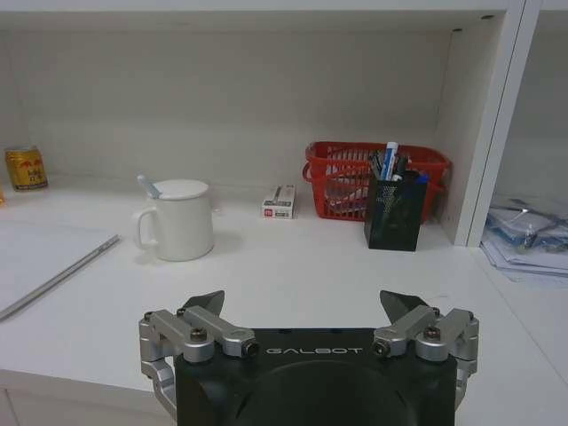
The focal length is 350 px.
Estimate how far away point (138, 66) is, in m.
0.760
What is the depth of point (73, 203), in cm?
69.8
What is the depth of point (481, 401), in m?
0.288
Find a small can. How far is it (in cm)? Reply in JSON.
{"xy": [26, 168], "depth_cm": 73.5}
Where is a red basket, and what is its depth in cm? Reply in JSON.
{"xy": [346, 173], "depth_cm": 59.0}
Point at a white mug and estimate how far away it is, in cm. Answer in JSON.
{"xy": [177, 219], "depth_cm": 47.0}
